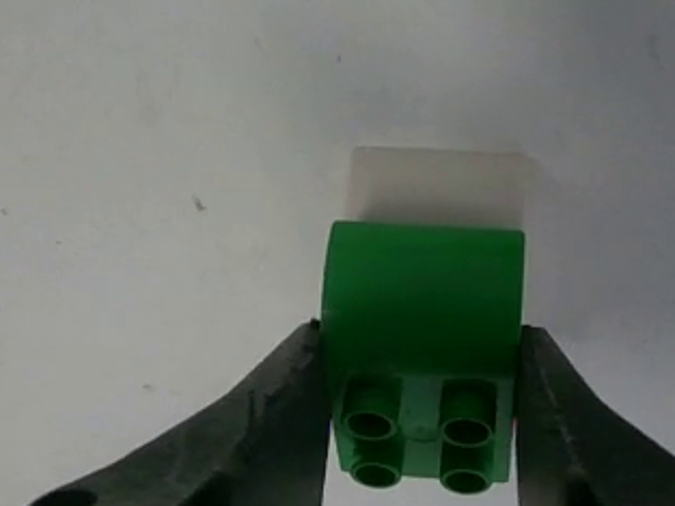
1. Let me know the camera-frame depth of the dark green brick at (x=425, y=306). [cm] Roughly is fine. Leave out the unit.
13
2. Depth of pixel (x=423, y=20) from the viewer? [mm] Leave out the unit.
132
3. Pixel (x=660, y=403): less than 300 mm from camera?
Yes
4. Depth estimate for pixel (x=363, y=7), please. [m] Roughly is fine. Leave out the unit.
0.13
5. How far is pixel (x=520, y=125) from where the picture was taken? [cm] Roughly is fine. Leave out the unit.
14
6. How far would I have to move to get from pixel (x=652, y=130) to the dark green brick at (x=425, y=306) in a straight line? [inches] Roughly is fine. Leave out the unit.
2
